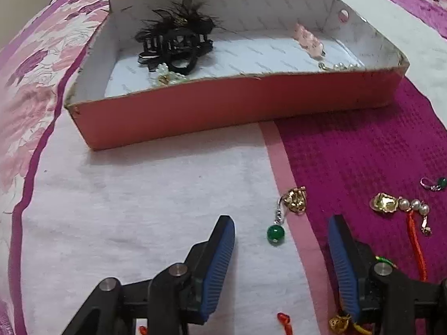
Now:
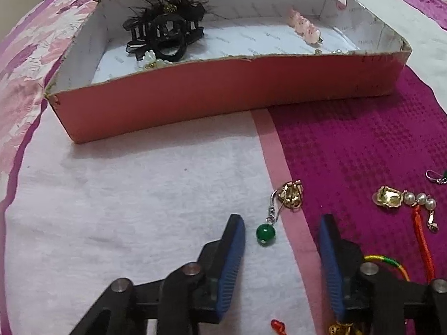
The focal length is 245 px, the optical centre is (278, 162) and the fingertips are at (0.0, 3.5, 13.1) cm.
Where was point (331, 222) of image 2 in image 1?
[342, 224]
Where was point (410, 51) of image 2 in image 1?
[408, 65]
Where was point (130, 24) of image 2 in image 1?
[142, 36]
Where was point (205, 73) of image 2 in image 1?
[217, 89]
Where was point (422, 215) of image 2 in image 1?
[416, 219]
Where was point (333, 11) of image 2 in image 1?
[336, 24]
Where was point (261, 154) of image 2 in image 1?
[269, 162]
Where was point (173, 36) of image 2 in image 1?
[184, 50]
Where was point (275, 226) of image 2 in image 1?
[283, 227]
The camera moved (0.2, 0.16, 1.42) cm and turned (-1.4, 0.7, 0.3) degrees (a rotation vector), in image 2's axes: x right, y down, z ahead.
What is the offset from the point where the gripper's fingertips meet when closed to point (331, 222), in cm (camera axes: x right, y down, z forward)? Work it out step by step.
In image 1: (342, 224)
Lens distortion: small
Corrected for the turn = (342, 224) rotated by (1.4, -0.7, -0.3) degrees = (339, 217)
Disparity in x = 339 − 331 = 8 px, too small to triangulate
Depth ≈ 11.2 cm
Right of the camera = (x − centre x) × depth / focal length = (331 − 278) × 11.2 / 245 = 2.4 cm
Down from the camera = (y − centre y) × depth / focal length = (222 − 162) × 11.2 / 245 = 2.7 cm
Offset = (right, down, depth) − fingertips = (2.4, 2.7, 11.2) − (0.0, 3.5, 13.1) = (2.4, -0.8, -1.9) cm
Would the fingertips close on that exact spot? maybe
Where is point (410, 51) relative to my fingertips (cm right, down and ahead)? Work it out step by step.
In image 1: (408, 65)
Lens distortion: too large to triangulate
Depth ≈ 16.8 cm
Right of the camera ≈ 11.0 cm
Down from the camera ≈ -9.3 cm
Offset = (right, down, depth) − fingertips = (11.0, -9.3, 16.8) − (0.0, 3.5, 13.1) = (11.0, -12.8, 3.7) cm
Would the fingertips close on that exact spot? no
